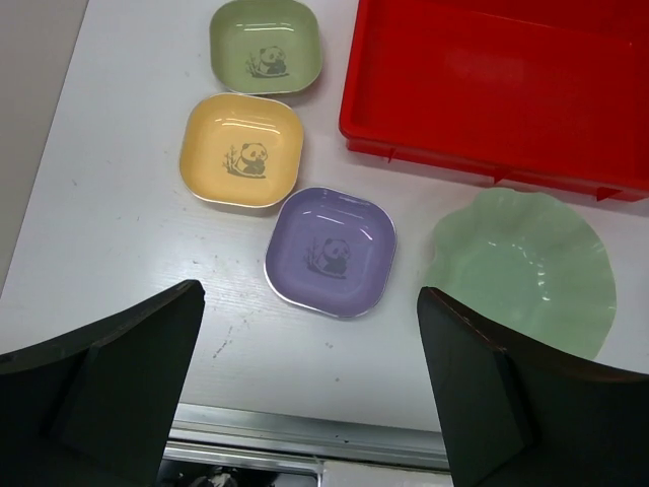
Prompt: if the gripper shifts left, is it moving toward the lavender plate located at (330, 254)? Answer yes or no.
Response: no

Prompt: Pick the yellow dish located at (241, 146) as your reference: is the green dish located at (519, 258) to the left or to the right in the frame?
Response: right

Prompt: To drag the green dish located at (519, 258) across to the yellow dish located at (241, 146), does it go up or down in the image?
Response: up

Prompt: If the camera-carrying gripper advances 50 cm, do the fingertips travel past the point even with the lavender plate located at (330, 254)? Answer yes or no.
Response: yes

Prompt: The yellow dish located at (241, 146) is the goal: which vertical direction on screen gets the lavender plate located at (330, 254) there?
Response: up

